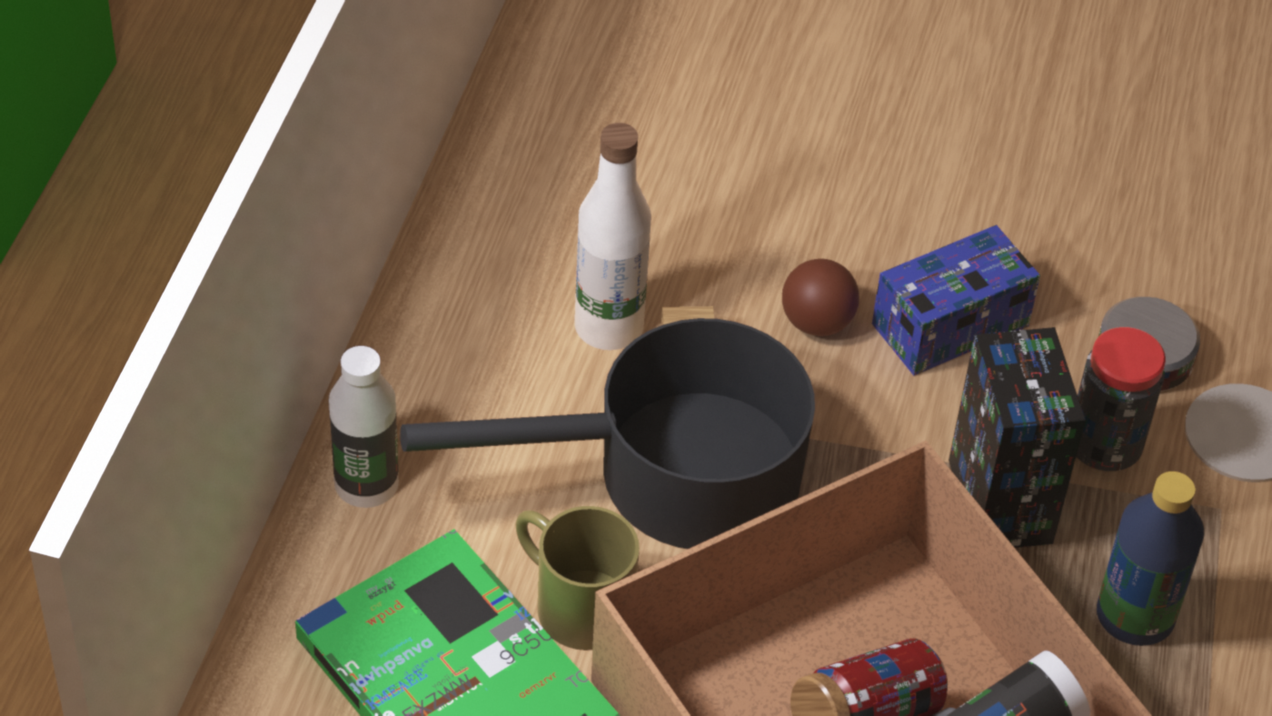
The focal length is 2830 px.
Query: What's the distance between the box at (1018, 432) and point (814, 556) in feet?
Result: I'd say 0.6 ft.
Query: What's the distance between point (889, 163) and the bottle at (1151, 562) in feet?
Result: I'd say 1.8 ft.
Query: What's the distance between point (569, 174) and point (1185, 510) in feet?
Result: I'd say 2.3 ft.
